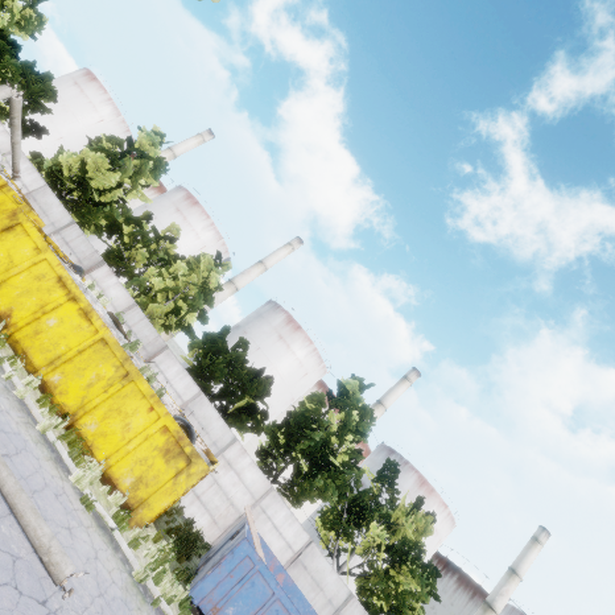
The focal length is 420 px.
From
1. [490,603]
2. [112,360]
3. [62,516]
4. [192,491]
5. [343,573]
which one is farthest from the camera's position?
[490,603]

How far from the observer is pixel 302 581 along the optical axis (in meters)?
20.2

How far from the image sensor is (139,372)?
1498 centimetres

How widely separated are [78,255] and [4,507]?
1720 cm

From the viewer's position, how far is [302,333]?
2136 inches

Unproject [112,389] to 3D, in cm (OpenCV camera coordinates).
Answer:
(-628, 261, 1473)

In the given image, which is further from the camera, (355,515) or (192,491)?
(355,515)

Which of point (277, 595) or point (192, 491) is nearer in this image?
point (277, 595)

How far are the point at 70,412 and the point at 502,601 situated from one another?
5515cm

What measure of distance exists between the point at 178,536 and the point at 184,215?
152 feet

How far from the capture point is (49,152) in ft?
199

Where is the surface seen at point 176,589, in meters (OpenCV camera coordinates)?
(-3.49, 7.58, 12.57)

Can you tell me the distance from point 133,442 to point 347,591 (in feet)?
41.8

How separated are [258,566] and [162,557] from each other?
9.42ft

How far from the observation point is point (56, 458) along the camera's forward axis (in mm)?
12317

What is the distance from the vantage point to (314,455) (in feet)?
78.1

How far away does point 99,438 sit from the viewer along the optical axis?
1433cm

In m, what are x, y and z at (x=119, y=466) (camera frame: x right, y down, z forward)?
(-5.75, 4.84, 14.18)

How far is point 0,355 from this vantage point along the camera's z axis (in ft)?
43.4

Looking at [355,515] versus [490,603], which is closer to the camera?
[355,515]

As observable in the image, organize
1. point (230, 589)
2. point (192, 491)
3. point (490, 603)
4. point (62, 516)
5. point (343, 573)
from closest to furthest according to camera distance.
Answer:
point (62, 516) → point (230, 589) → point (192, 491) → point (343, 573) → point (490, 603)

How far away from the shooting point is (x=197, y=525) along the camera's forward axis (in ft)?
67.3

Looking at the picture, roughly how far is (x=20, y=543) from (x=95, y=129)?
66.9 m
